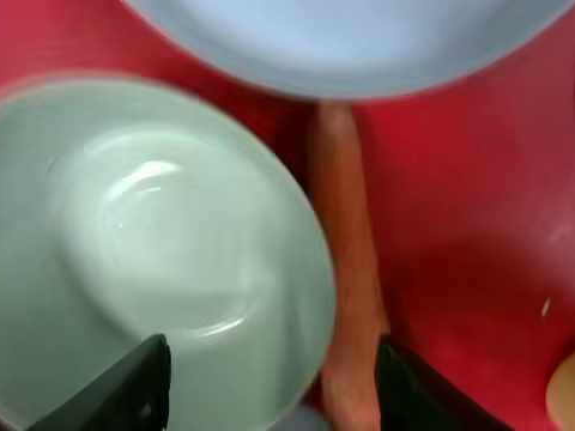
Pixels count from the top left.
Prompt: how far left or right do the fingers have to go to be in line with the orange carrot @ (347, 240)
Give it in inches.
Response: 1.0 inches to the right

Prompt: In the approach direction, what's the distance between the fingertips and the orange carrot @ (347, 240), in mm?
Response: 46 millimeters

